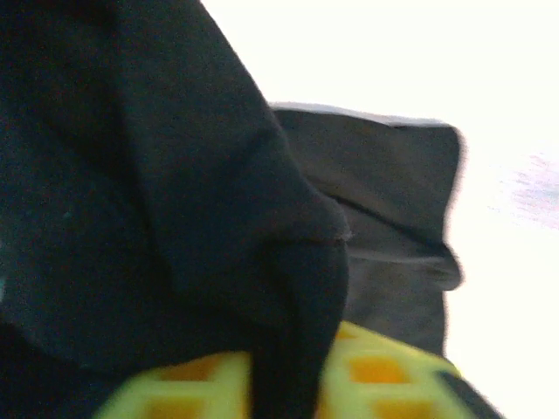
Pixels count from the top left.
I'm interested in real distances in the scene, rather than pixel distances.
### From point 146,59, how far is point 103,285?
I get 2.4 inches.

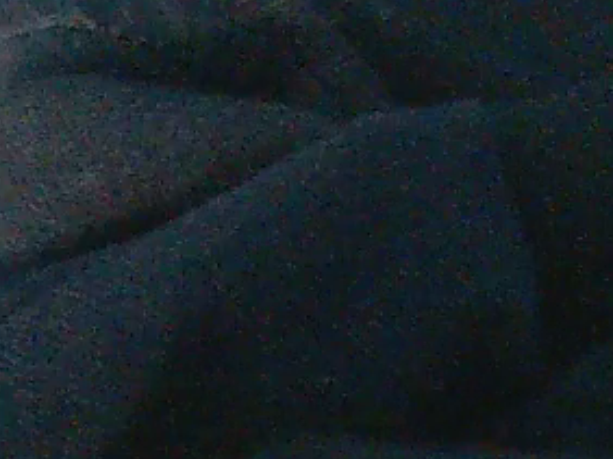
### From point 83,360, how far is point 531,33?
I get 3.5 inches.

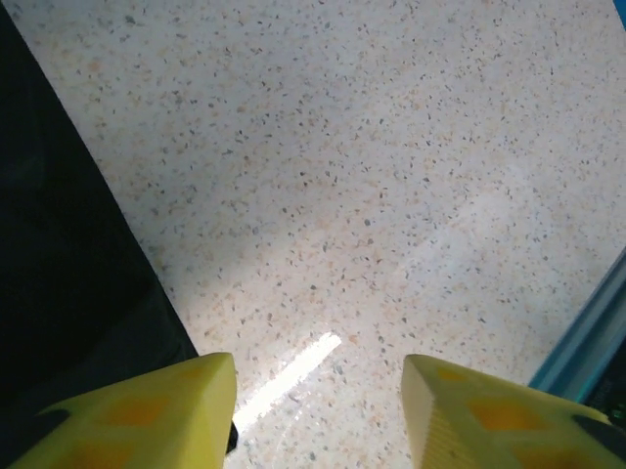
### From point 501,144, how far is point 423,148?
I get 2.7 inches.

